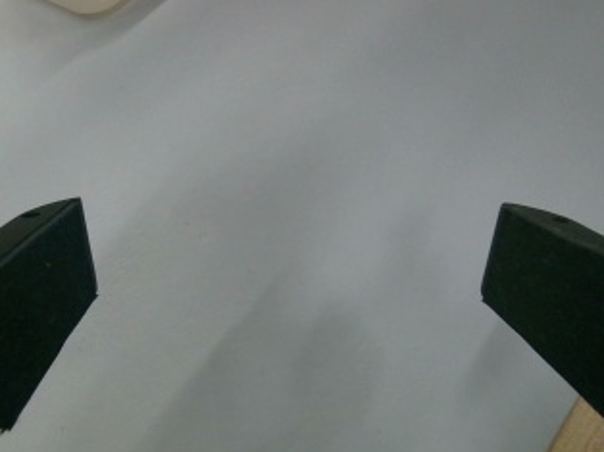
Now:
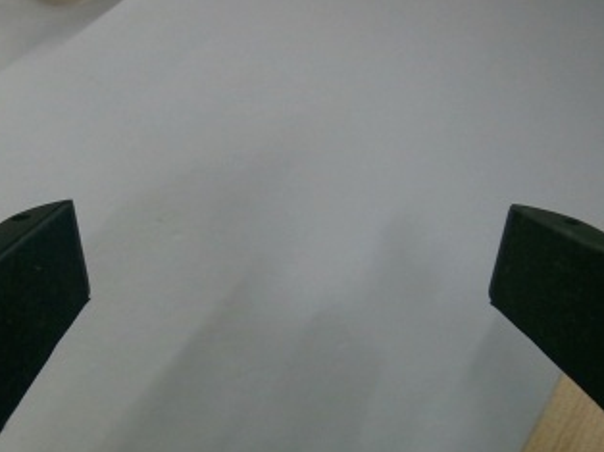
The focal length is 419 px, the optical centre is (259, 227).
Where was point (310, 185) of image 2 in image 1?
[333, 188]
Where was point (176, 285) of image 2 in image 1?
[202, 286]
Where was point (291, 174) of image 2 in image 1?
[314, 177]
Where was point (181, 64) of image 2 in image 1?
[209, 71]
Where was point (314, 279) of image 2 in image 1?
[336, 281]
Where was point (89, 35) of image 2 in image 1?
[122, 46]
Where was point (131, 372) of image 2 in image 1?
[160, 368]
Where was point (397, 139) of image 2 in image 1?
[421, 141]
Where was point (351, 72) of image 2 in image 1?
[375, 73]
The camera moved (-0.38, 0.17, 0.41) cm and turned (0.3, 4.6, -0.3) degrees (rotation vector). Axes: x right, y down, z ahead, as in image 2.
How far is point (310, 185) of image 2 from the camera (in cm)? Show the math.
Same point in image 1: (333, 188)
Lens distortion: small
Without the rotation = (333, 188) rotated by (-0.3, -4.6, 0.3) degrees = (299, 191)
Shift in x = 299 - 310 = -11 px
Pixels from centre = 299 - 259 = 40 px
Depth = (focal length · move right - pixels from centre · move ahead) / shift = (419 · (-0.38) - 40 · 0.41) / (-11) = (-159.22 - 16.4) / (-11) = -175.62 / (-11) = 16.0 cm
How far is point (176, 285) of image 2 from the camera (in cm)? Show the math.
Same point in image 1: (202, 286)
Lens distortion: small
Without the rotation = (202, 286) rotated by (-0.3, -4.6, 0.3) degrees = (167, 289)
Shift in x = 167 - 176 = -9 px, too small to triangulate
Estimated depth ≈ 14.4 cm
